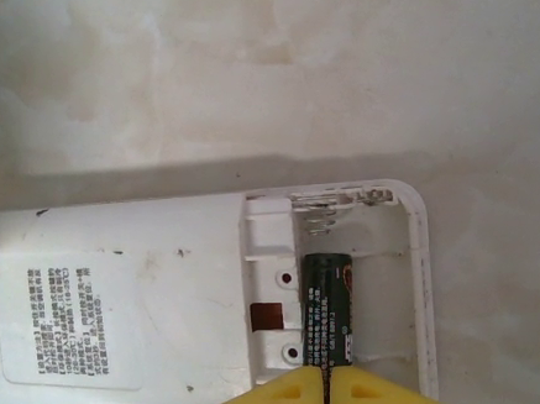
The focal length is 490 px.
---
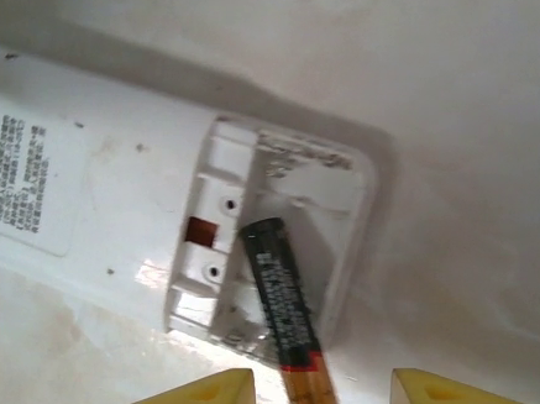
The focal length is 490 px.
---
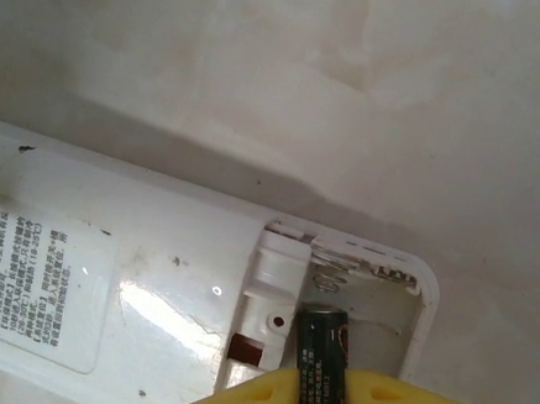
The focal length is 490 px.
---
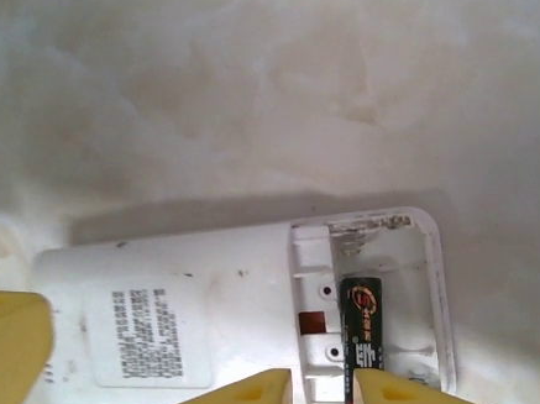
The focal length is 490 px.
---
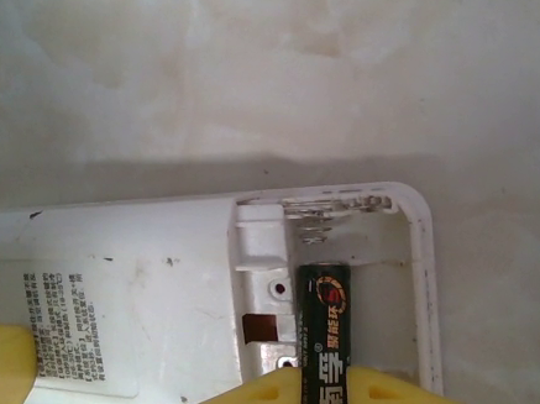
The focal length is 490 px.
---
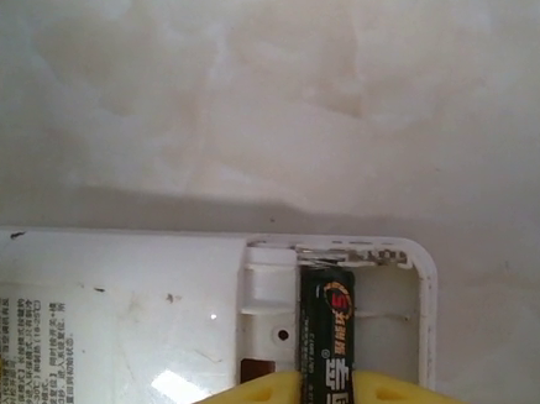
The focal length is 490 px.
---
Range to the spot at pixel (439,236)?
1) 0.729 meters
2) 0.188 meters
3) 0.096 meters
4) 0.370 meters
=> 3
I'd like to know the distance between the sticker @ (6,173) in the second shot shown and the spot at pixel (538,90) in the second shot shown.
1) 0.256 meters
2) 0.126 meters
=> 2
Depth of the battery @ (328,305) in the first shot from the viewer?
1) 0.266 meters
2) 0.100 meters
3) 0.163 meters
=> 2
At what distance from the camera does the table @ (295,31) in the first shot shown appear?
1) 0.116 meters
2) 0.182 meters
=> 1
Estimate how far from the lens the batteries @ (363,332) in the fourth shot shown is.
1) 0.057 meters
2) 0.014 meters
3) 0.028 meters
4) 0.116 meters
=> 4
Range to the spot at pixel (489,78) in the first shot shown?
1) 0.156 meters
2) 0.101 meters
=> 2
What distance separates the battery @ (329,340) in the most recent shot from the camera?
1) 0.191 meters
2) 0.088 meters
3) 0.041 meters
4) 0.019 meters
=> 2
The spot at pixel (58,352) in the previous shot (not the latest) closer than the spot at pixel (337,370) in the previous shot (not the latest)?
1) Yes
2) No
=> 2
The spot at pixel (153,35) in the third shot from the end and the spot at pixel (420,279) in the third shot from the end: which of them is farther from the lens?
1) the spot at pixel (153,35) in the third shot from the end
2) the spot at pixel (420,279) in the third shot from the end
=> 1
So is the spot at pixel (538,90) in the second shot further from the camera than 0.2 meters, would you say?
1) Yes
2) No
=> 2
